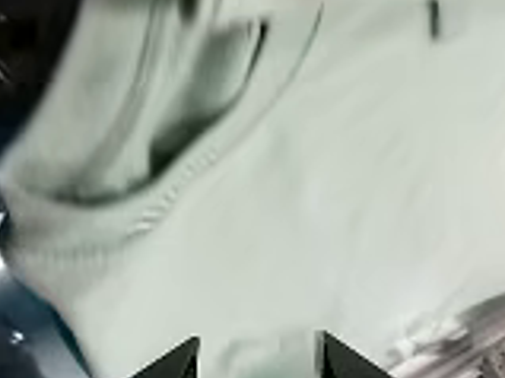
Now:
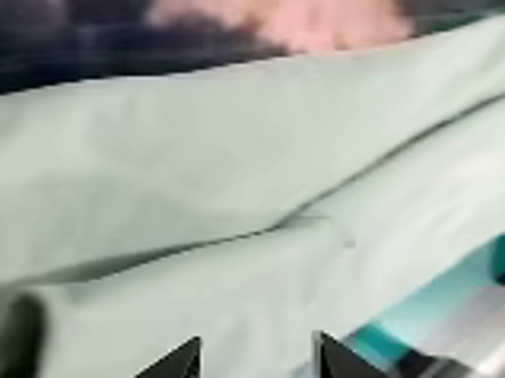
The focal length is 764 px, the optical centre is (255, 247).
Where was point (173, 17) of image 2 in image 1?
out of view
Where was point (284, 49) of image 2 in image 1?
out of view
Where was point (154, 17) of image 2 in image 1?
out of view
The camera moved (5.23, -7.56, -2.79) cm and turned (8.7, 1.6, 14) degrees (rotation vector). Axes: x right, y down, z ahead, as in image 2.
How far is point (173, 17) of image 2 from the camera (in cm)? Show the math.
In image 1: out of view, so can't triangulate
Depth by eye: about 31.0 cm
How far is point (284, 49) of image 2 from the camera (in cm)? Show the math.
In image 1: out of view, so can't triangulate
Depth by eye: about 36.6 cm
